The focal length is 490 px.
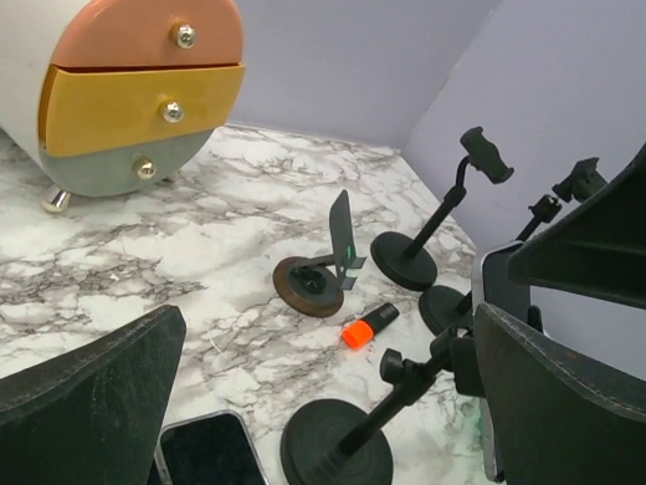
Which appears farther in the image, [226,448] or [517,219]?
[517,219]

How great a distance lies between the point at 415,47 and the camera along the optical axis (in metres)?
0.880

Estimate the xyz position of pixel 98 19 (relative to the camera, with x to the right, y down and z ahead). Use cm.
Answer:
(-17.2, -17.2, 38.6)

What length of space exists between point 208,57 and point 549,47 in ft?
1.990

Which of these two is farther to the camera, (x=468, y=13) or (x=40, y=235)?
(x=468, y=13)

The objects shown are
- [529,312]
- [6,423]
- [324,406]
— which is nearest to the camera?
[6,423]

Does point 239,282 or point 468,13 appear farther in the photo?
point 468,13

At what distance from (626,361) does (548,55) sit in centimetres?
52.0

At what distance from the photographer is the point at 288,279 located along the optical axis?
585 millimetres

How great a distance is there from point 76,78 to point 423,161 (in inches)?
29.97

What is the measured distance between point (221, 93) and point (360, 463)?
0.411 meters

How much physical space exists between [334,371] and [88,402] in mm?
447

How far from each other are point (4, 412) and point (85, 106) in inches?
15.75

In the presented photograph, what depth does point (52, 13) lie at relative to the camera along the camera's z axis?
38.3 cm

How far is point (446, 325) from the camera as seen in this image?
65.1cm

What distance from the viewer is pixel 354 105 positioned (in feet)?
3.015

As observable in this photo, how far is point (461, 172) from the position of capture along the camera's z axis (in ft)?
2.132

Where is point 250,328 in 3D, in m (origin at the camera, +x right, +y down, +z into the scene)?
(-0.076, 0.091, 0.518)

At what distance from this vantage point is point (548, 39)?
2.669ft

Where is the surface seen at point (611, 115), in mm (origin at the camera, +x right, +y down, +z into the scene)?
(452, -199, 736)

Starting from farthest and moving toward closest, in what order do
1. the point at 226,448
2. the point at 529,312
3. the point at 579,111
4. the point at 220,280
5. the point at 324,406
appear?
the point at 579,111 > the point at 220,280 > the point at 324,406 > the point at 226,448 > the point at 529,312

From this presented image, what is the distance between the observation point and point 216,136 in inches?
29.94

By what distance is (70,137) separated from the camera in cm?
42.8
